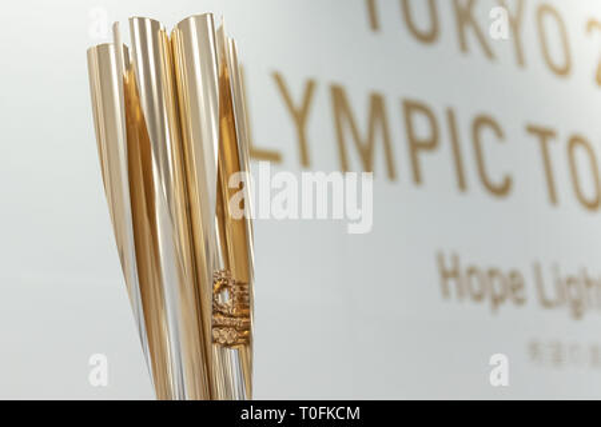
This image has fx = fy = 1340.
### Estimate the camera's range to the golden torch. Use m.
1.000 metres

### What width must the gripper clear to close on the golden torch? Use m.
0.101 metres

